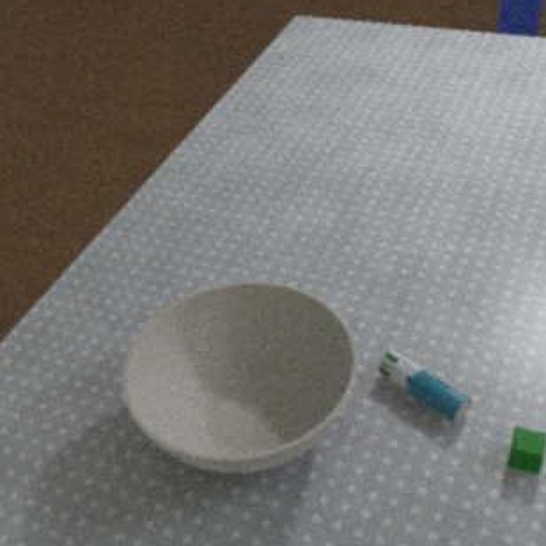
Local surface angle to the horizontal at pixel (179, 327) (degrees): 69°
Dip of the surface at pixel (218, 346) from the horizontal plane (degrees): 48°
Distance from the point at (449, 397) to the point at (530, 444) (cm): 6.3 cm
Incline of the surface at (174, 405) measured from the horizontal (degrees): 44°
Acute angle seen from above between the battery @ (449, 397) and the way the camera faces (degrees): 38°
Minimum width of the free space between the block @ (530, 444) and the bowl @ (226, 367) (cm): 11.1 cm
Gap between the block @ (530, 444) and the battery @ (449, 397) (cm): 3.7 cm
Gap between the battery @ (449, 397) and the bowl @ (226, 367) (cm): 3.7 cm
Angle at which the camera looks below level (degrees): 41°
